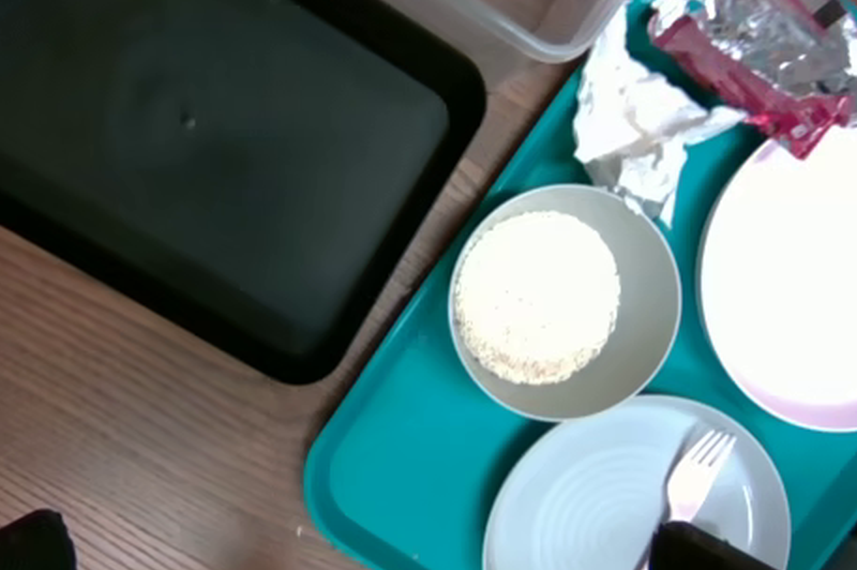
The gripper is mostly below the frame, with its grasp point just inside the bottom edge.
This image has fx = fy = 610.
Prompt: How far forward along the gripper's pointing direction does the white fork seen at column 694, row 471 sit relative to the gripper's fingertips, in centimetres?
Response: Approx. 21.8 centimetres

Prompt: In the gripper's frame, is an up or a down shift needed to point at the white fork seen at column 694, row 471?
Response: Down

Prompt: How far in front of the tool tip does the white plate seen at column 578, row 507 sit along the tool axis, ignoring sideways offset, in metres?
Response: Approx. 0.211 metres

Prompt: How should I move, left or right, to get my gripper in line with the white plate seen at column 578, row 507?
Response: Right

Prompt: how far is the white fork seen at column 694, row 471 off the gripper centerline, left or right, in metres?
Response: Right: 0.200 metres

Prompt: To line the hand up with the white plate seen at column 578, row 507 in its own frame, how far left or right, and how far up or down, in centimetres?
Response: Right: 13.0 centimetres, down: 18.4 centimetres

